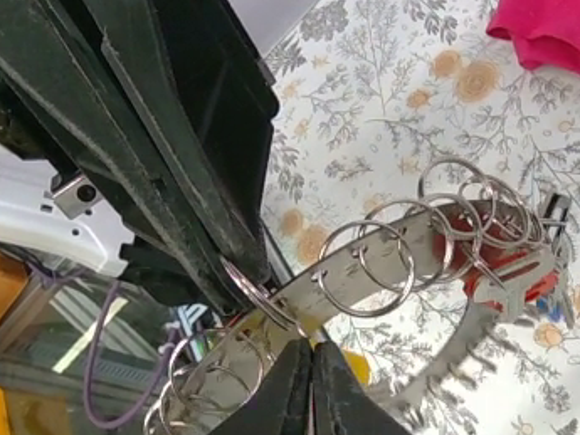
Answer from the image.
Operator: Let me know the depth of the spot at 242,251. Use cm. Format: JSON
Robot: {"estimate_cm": 14.2}
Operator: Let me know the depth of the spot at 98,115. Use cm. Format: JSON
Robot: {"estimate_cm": 15.2}
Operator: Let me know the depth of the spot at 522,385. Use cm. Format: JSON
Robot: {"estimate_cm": 43.8}
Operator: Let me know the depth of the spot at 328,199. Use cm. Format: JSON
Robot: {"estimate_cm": 61.8}
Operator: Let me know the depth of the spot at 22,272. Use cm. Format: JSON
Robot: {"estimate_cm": 88.1}
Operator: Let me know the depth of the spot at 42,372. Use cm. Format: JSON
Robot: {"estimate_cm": 86.0}
